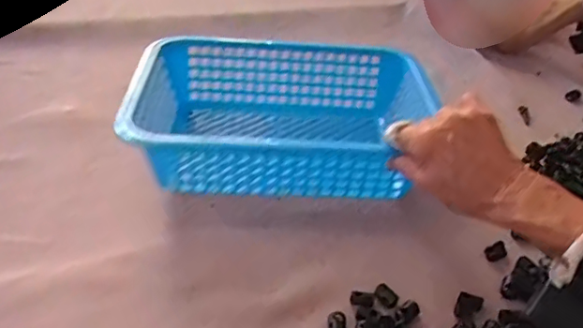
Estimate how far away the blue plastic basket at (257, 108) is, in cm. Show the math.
Edge pixels: (124, 95), (433, 114)
Physical span ≈ 32.6 cm
Apparent span = √((433 − 124)² + (114 − 95)²) = 310 px
Focal length ≈ 550 px
Depth = focal length × physical span / apparent span = 550 × 32.6 / 310 = 57.8 cm
